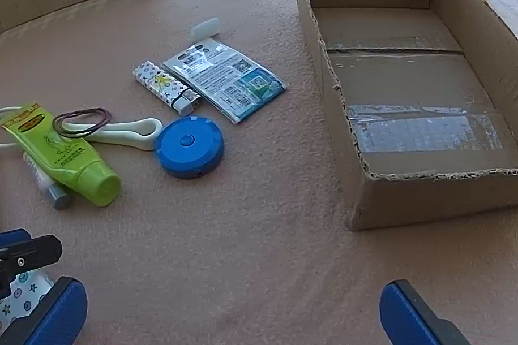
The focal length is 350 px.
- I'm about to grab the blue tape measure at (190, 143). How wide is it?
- roughly 4.8 cm
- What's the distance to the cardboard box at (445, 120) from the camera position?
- roughly 23.3 cm
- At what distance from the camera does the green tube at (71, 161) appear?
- roughly 24.2 cm
